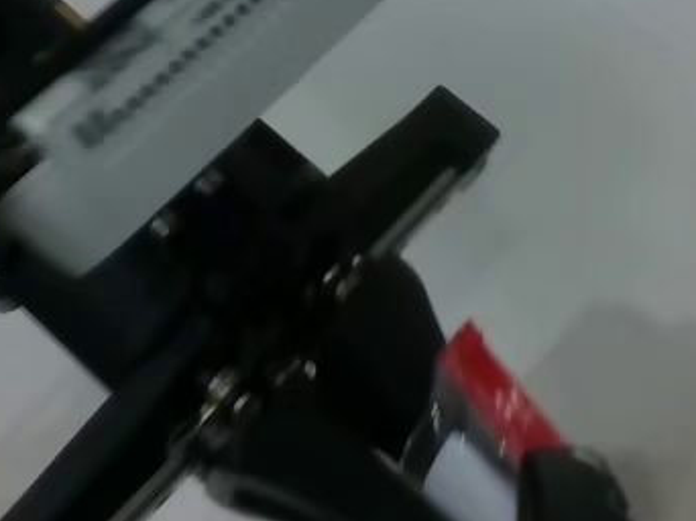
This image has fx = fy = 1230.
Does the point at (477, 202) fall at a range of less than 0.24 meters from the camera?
Nope
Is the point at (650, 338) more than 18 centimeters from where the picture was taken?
Yep
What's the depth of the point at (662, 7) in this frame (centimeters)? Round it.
43 centimeters
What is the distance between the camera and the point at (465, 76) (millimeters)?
460 millimeters
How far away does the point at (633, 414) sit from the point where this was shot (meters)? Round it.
0.34 meters
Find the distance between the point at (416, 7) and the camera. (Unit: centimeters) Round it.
50 centimeters
